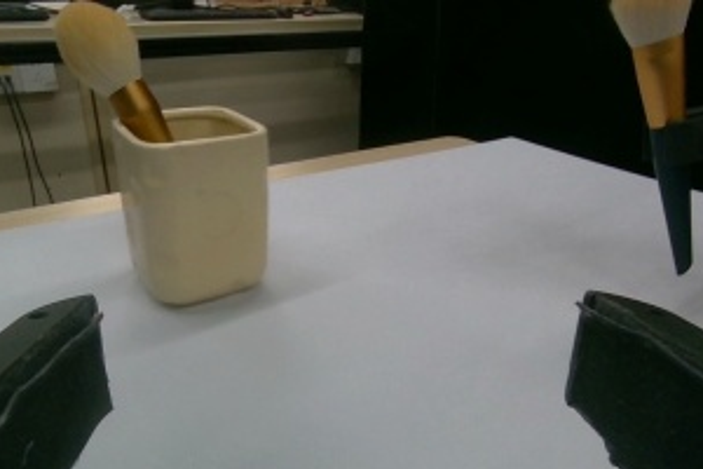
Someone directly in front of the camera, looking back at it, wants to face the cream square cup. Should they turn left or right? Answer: Right
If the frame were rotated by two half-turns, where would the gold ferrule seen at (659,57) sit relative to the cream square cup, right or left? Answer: Right
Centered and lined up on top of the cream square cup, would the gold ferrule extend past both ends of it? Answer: No
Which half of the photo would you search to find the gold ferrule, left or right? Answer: Right
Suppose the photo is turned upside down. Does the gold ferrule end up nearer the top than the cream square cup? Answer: No
